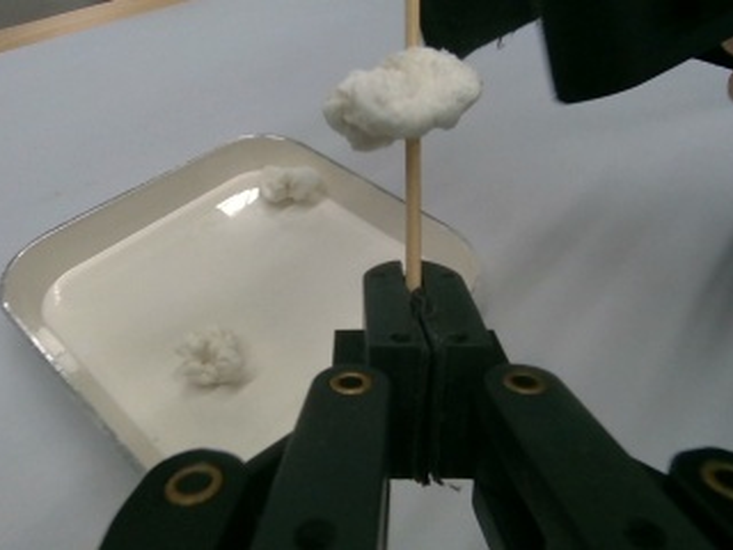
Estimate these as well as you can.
Prompt: Distance between the point at [555, 420] and the point at [19, 319] please
A. 7 inches
B. 2 inches
C. 4 inches
D. 14 inches
Response: A.

Prompt: I want to know how far the point at [395, 354] is from the camera.
A. 5 inches
B. 3 inches
Response: B.

Prompt: Of the point at [511, 482] and the point at [658, 464], which lies nearer to the camera?
A. the point at [511, 482]
B. the point at [658, 464]
Response: A.

Prompt: What depth does the camera see the point at [19, 319] at?
A. 4 inches
B. 7 inches
Response: B.

Prompt: Give an estimate of the distance between the point at [555, 409] and the point at [198, 464]. A rough figure will do.
Response: 2 inches

